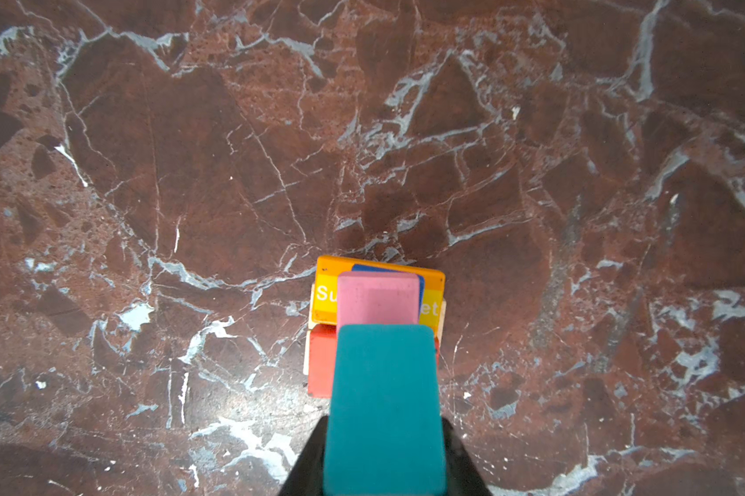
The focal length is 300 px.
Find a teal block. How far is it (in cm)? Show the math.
Location: (383, 457)
Edge pixels: (330, 410), (440, 409)
Span in the image = sqrt((440 - 330)**2 + (410 - 409)**2) = 110 px
Real span ~ 2.9 cm
Depth = focal length * real span / span in the image = 300 * 2.9 / 110 = 7.9 cm
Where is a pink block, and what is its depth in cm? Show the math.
Location: (377, 296)
Edge pixels: (337, 299), (419, 299)
Span in the image = 419 - 337 = 82 px
Real span ~ 2.9 cm
Depth = focal length * real span / span in the image = 300 * 2.9 / 82 = 10.6 cm
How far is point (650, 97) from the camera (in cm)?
16.5
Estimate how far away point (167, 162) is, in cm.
17.4
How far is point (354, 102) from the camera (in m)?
0.169
